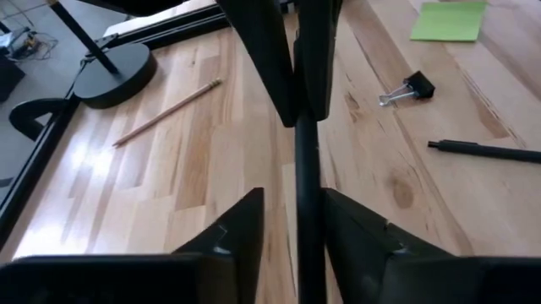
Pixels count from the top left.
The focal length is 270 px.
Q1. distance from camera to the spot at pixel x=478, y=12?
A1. Approximately 14.5 inches

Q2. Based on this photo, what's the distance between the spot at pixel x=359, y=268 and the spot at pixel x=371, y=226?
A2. Approximately 0.4 inches

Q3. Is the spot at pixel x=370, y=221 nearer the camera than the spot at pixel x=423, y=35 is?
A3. Yes

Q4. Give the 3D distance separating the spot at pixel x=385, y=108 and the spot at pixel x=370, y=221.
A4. Approximately 10.8 inches

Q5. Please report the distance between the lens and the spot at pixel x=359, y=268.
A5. Approximately 2.8 inches

